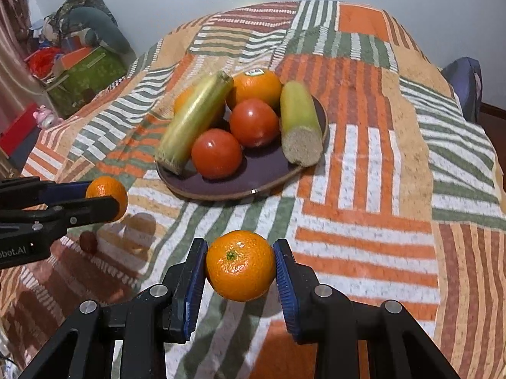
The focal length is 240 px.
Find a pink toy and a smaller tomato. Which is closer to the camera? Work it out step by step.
Pink toy: at (45, 118), depth: about 70.8 cm
Smaller tomato: at (216, 150), depth: about 20.5 cm
Comparison: 20.5 < 70.8
Closer: smaller tomato
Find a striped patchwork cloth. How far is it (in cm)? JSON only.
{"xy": [401, 213], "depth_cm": 15.9}
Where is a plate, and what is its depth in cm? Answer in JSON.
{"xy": [265, 168], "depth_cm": 21.7}
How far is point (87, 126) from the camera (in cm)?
35.5
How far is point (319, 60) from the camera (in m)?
0.321
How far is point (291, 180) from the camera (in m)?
0.196
